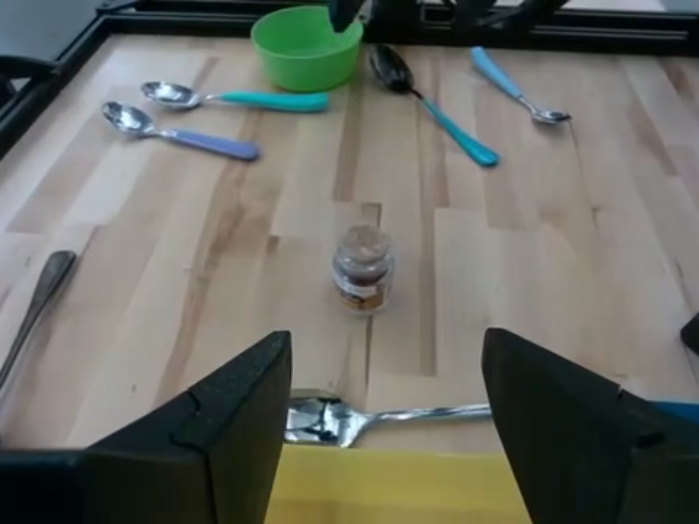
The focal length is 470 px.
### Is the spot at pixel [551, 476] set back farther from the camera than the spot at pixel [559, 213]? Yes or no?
no

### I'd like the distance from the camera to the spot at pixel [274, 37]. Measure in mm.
524

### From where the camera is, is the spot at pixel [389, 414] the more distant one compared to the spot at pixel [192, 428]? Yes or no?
yes

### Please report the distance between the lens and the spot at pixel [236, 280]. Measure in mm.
350

